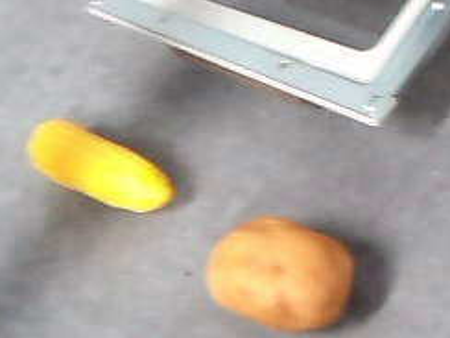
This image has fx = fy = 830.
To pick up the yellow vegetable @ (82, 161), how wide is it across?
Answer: around 0.040 m
